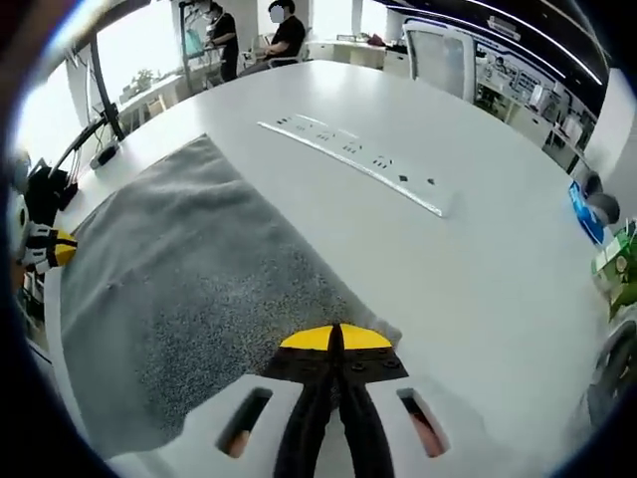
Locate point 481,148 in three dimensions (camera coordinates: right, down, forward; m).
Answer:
(0.264, -0.146, 0.277)

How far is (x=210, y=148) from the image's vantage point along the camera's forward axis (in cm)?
24.2

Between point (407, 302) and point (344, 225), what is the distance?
0.252 feet

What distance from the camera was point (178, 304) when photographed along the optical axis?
0.115 m

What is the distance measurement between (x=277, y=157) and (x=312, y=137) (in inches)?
2.29

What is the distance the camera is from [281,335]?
0.112m

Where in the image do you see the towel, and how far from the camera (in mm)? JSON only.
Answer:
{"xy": [189, 269], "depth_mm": 132}

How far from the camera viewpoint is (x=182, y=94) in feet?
5.525

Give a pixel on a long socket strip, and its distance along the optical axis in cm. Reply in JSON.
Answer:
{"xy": [349, 160], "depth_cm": 22.2}

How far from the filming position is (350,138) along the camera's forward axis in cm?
25.2

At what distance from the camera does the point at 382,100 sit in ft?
1.190

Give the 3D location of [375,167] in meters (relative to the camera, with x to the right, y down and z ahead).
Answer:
(0.049, -0.070, 0.216)

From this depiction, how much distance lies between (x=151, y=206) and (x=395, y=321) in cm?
26.6

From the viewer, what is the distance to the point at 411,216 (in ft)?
0.582

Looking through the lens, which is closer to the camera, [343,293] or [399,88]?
[343,293]

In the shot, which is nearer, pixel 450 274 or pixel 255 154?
pixel 450 274

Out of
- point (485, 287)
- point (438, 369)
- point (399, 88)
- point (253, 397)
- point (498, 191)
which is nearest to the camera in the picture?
point (253, 397)

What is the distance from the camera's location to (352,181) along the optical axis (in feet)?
0.659

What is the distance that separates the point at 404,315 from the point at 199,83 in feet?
7.873

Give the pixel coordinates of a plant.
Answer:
(623,269)
